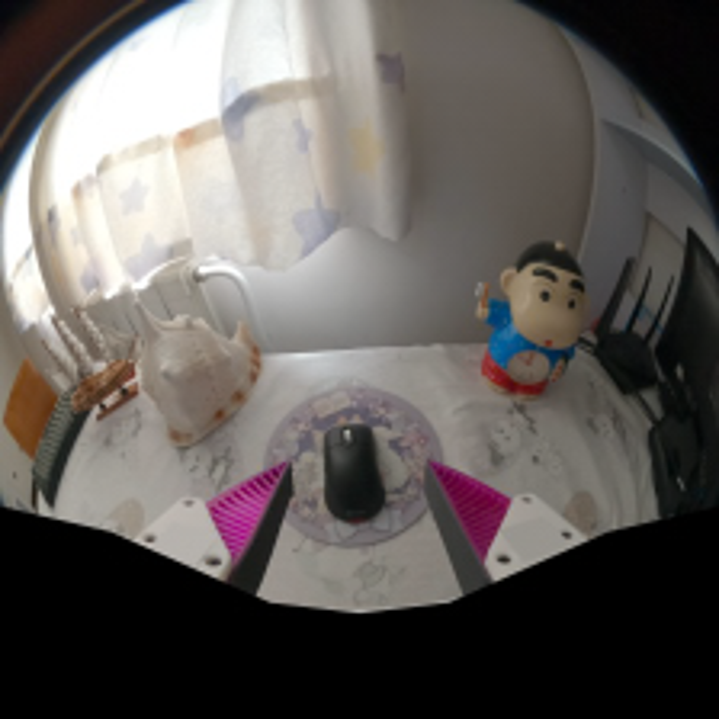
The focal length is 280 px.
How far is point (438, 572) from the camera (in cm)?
22.9
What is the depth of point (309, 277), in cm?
65.9
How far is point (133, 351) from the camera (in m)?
0.371
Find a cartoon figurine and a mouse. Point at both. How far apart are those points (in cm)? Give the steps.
Cartoon figurine: pixel (534, 335), depth ≈ 28.0 cm
Mouse: pixel (354, 483), depth ≈ 28.1 cm
Difference across the image ≈ 26.3 cm
Depth difference = 28.1 - 28.0 = 0.1 cm
Straight-line distance = √(difference across the image² + depth difference²) = √(26.3² + 0.1²) = 26.3 cm
